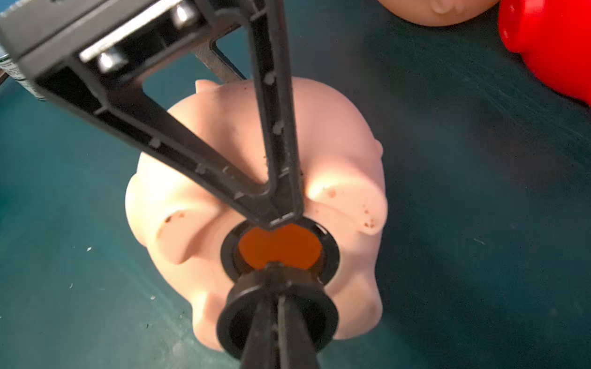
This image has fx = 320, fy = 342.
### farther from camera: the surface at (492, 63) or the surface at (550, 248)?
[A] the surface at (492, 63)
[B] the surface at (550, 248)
[A] the surface at (492, 63)

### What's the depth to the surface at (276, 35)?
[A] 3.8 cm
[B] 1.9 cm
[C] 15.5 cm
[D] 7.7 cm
[D] 7.7 cm

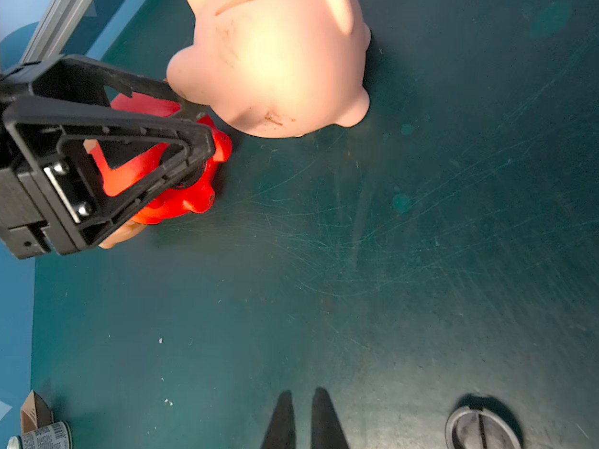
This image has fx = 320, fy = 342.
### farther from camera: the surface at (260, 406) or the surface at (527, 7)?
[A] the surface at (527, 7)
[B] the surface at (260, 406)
[B] the surface at (260, 406)

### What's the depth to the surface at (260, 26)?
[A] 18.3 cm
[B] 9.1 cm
[A] 18.3 cm

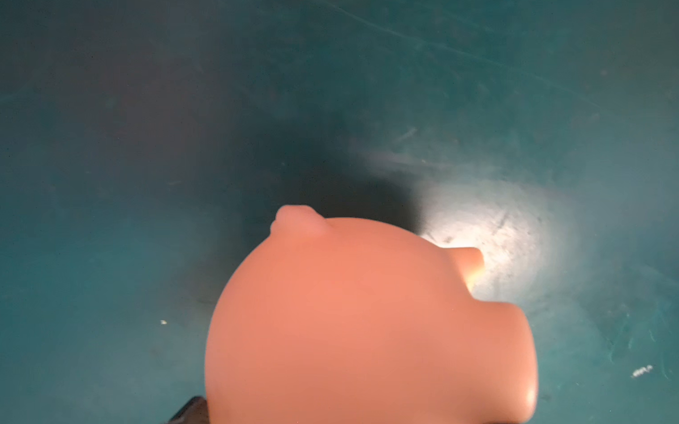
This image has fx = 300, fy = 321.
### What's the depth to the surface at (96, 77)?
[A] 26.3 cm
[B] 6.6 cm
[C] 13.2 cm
[C] 13.2 cm

